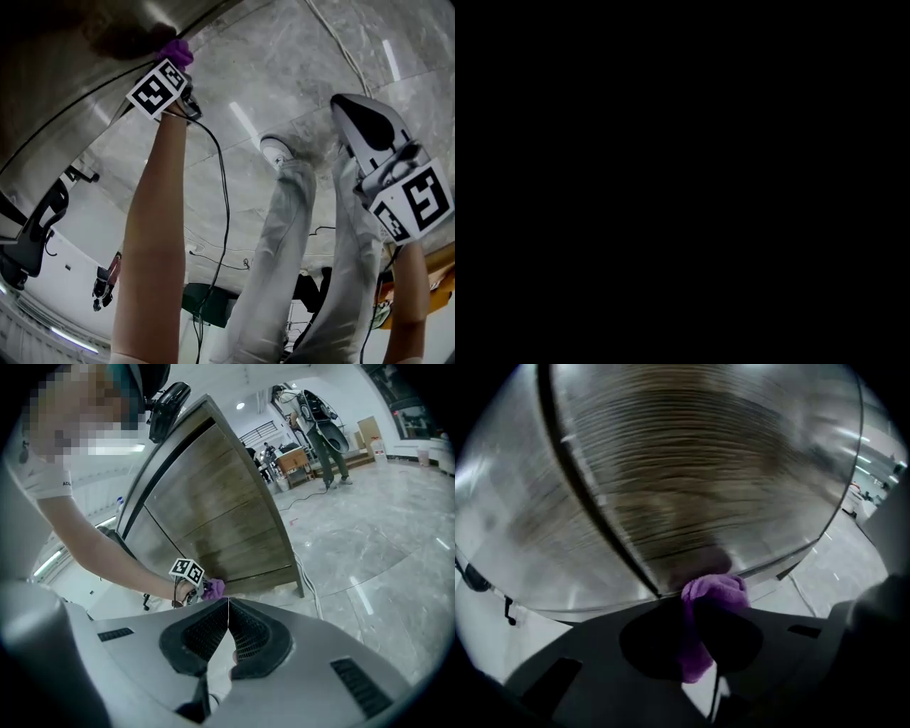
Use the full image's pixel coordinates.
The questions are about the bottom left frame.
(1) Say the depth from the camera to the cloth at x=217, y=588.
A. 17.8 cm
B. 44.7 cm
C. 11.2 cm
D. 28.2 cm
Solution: B.
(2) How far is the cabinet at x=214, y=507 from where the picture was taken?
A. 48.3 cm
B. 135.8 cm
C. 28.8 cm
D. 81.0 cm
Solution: C.
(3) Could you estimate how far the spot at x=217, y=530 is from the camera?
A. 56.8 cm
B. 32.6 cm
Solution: B.
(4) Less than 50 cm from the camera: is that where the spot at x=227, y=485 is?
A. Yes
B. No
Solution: A.
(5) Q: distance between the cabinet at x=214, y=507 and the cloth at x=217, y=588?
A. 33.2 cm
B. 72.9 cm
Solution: A.
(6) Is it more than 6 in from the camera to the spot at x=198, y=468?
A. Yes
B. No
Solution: A.
